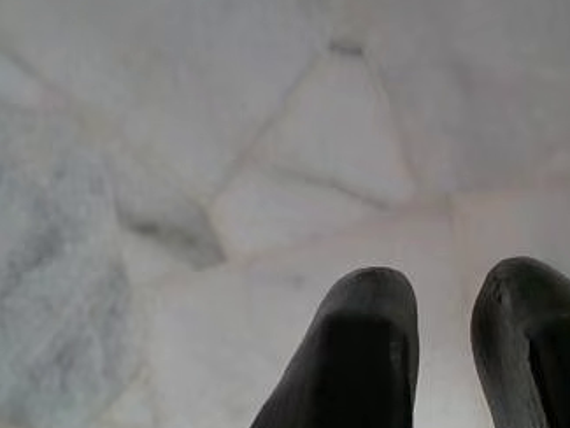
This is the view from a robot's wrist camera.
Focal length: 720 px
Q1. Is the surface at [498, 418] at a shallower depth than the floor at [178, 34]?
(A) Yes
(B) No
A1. (A) Yes

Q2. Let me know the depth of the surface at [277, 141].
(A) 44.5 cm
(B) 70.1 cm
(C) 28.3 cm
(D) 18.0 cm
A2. (B) 70.1 cm

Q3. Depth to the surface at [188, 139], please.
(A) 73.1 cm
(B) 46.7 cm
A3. (A) 73.1 cm

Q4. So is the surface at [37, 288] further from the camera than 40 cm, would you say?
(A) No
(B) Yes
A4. (B) Yes

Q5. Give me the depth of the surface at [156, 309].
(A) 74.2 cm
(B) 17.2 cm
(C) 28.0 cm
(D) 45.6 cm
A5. (A) 74.2 cm

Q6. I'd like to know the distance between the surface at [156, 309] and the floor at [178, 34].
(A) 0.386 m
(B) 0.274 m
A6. (B) 0.274 m

